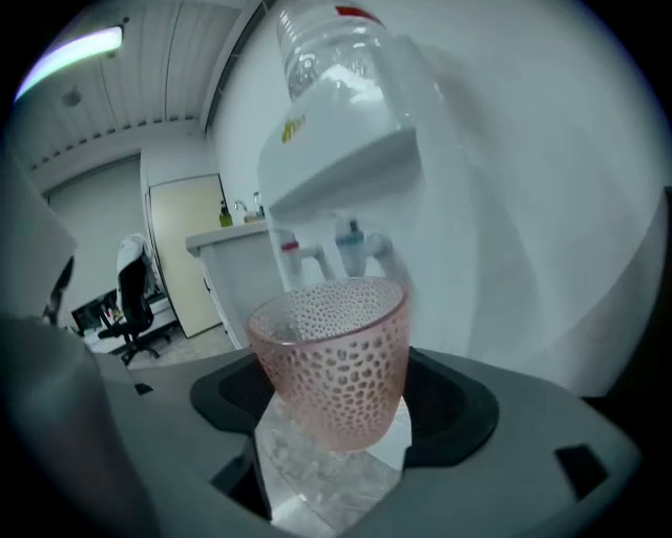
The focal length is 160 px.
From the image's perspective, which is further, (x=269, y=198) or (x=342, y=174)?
(x=269, y=198)

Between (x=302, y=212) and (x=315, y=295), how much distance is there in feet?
0.536

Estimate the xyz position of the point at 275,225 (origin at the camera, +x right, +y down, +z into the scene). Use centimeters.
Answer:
(-10.8, -7.6, 26.4)

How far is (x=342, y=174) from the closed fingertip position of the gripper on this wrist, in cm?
14.8

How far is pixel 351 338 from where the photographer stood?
0.046 metres

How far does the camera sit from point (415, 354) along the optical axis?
67 millimetres

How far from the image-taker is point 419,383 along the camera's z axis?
0.059m

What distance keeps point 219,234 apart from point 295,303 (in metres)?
0.631

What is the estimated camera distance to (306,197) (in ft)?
0.636

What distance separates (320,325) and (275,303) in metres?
0.034

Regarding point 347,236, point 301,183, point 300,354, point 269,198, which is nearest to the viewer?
point 300,354

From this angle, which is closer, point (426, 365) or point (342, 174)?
point (426, 365)

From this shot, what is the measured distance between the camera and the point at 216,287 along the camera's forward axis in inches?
21.20

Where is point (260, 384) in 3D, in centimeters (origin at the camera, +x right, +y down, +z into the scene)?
(-3.6, 5.5, 6.1)

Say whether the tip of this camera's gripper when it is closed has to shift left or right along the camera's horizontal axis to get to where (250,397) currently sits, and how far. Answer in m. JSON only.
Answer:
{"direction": "left", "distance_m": 0.032}

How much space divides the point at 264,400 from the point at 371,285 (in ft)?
0.286

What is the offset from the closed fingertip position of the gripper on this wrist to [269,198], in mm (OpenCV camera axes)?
(-100, -164, 122)

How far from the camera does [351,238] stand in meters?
0.123

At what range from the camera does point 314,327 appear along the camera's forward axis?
0.342 ft

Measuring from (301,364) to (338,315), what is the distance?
0.058m

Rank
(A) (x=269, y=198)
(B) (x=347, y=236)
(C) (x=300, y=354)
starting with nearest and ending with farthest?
1. (C) (x=300, y=354)
2. (B) (x=347, y=236)
3. (A) (x=269, y=198)

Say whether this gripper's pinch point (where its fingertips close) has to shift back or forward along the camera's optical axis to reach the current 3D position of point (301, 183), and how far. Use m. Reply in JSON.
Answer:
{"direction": "forward", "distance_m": 0.056}

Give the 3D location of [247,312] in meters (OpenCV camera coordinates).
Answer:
(-0.409, 0.202, 0.656)

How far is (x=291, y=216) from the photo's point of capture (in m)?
0.246

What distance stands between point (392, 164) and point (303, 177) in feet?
0.306

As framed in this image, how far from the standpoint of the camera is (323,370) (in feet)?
0.155
